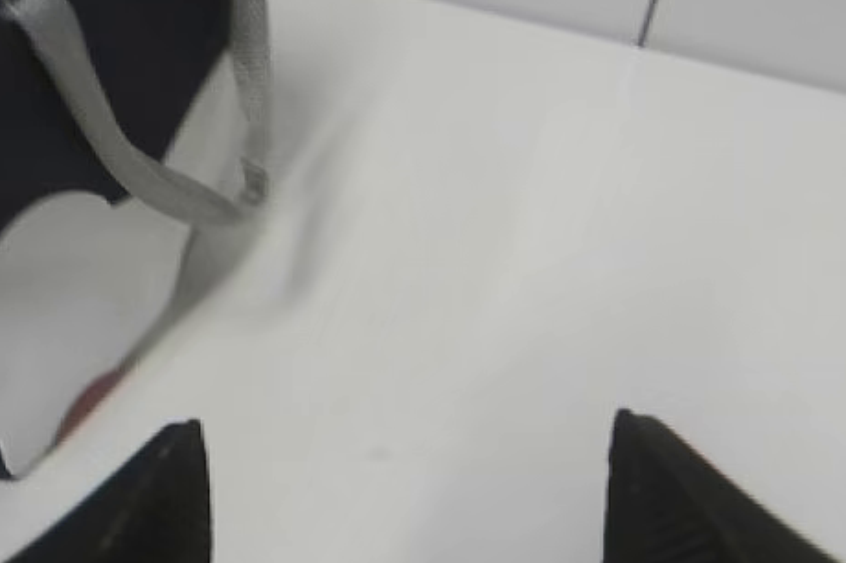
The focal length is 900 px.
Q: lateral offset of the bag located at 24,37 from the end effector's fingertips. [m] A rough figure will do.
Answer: 0.10 meters to the left.
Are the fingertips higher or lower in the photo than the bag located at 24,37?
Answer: Lower.
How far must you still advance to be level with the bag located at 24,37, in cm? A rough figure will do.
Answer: 15 centimeters.
